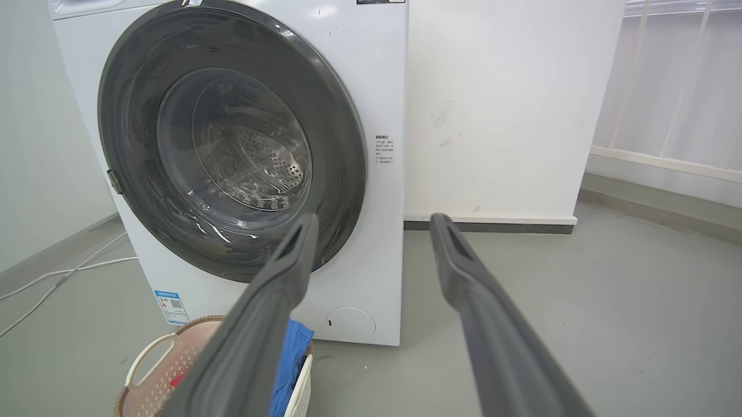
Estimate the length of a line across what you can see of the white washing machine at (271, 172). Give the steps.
Physical span ~ 54.6 cm
Edges: (105, 172), (402, 172)
Span in pixels = 402 - 105 = 297 px
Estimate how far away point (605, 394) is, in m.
0.571
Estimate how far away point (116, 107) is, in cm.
47.5
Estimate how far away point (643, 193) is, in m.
1.291
